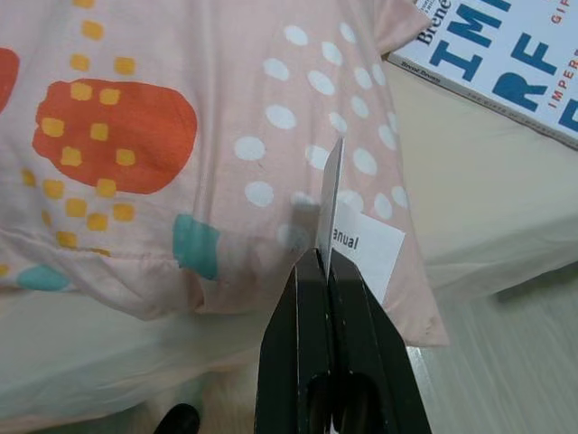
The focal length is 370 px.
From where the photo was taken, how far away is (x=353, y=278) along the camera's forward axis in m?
0.088

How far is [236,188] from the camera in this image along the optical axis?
0.185 metres

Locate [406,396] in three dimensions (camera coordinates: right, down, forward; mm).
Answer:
(21, 33, 64)

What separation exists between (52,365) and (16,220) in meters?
0.169

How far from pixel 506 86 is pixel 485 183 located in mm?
97

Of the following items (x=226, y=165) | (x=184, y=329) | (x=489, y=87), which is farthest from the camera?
(x=489, y=87)

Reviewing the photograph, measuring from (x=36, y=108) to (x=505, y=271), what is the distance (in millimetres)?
427

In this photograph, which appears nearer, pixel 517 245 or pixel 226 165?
pixel 226 165

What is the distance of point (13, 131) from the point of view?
189mm

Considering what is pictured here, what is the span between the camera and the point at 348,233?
0.559 feet

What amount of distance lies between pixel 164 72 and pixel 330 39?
0.098 meters

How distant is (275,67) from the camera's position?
198mm

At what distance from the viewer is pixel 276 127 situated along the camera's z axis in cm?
19.1

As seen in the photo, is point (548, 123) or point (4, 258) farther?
point (548, 123)

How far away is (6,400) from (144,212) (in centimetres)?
27.4

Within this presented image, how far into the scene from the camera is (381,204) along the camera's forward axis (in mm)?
205

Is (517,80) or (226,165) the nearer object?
(226,165)

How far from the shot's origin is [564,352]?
0.721 m

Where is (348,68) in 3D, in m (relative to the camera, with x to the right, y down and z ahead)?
(0.036, -0.084, 0.215)

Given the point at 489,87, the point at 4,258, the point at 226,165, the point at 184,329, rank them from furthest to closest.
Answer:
the point at 489,87 → the point at 184,329 → the point at 4,258 → the point at 226,165

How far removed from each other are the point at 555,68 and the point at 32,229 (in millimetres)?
445

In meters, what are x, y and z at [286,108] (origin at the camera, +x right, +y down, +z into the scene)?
(-0.001, -0.054, 0.194)

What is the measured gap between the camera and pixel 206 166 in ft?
0.603
